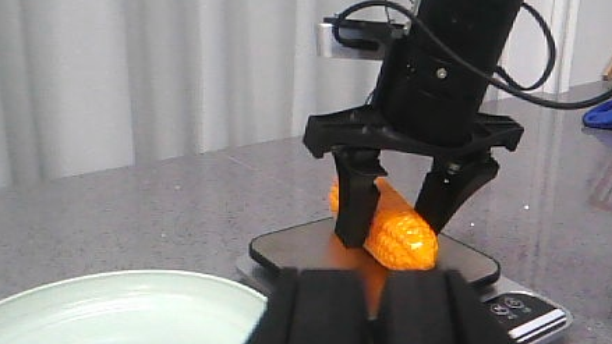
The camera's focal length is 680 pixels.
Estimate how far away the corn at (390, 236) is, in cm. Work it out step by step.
Real size: about 4.1 cm
Edge pixels: (372, 255), (415, 211)
Size in pixels = sqrt((415 - 372)^2 + (255 - 211)^2) = 62 px
Depth = focal length * real size / size in pixels = 680 * 4.1 / 62 = 45.0 cm
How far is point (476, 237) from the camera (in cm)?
59.2
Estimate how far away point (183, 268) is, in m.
0.519
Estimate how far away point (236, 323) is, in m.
0.431
